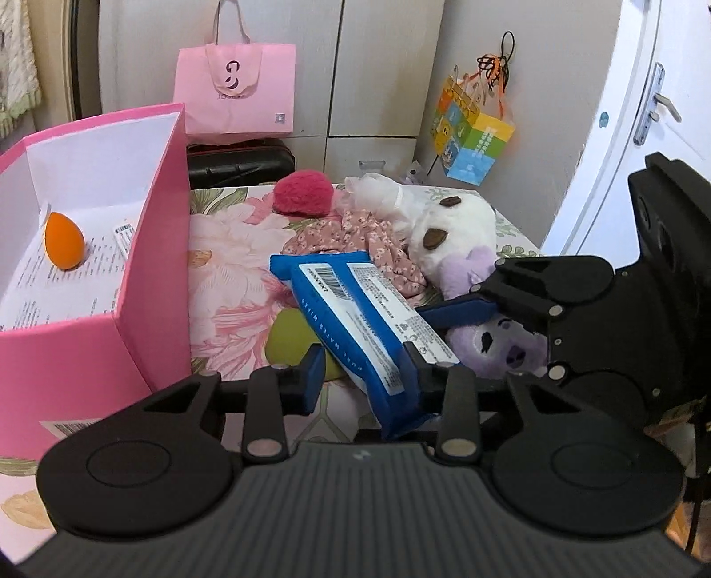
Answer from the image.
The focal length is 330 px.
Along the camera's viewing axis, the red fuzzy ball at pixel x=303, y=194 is 31.5 cm out.
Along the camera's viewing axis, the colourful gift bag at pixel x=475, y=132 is 69.9 cm out.
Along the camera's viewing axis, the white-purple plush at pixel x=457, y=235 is 23.8 cm out.
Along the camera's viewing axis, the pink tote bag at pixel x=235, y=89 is 69.7 cm out.
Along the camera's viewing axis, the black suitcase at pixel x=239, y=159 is 75.7 cm out.
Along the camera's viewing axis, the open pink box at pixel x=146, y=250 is 11.3 cm out.
